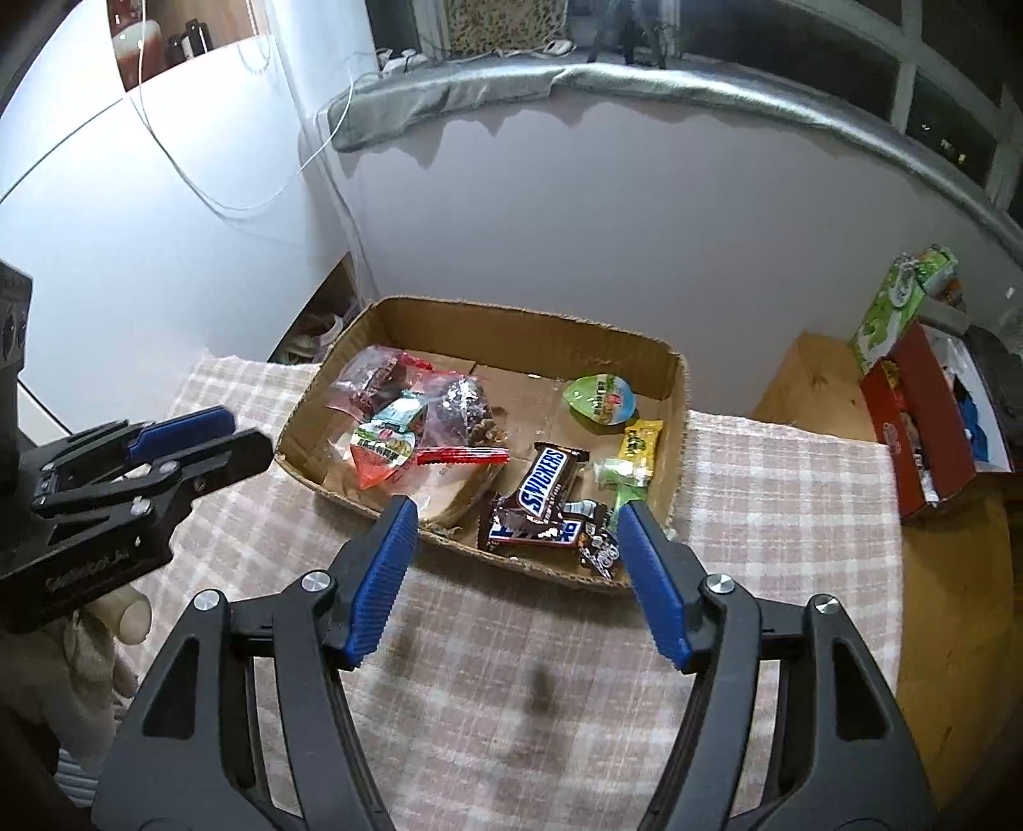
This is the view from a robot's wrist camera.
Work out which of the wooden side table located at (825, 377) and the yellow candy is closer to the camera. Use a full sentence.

In this photo, of the wooden side table and the yellow candy, the one closer to the camera is the yellow candy.

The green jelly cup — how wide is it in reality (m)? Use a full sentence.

The estimated width of the green jelly cup is 0.052 m.

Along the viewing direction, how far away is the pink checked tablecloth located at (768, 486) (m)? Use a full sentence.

The z-distance from the camera to the pink checked tablecloth is 0.248 m.

